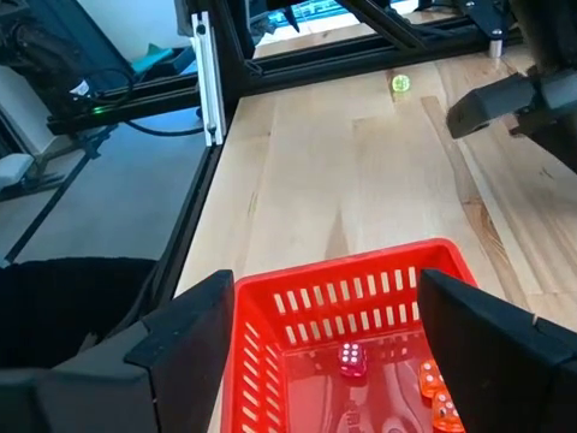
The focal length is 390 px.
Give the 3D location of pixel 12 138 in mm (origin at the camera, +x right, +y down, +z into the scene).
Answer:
(-1570, -442, 2224)

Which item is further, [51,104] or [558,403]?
[51,104]

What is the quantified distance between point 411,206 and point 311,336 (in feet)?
0.437

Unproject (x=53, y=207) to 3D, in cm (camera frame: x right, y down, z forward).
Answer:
(-122.8, -4.7, 204.5)

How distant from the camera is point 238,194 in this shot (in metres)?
0.359

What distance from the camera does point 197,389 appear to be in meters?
0.077

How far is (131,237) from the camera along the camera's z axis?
5.516 ft

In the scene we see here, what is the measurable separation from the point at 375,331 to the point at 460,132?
141mm

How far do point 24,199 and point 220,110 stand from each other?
2.228 metres

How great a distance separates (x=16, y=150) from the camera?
223.2 centimetres

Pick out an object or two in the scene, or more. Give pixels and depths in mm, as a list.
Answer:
- red die (350, 359): 202 mm
- basket (348, 271): 199 mm

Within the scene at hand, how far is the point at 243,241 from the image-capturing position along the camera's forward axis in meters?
0.311

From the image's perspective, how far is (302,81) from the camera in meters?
0.491

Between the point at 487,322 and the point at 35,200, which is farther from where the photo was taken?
the point at 35,200

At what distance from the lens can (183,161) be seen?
2059 millimetres

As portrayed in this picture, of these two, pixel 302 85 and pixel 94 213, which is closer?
pixel 302 85

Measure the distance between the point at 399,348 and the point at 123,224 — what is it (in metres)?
1.757

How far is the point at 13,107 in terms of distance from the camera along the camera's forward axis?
225.2 centimetres
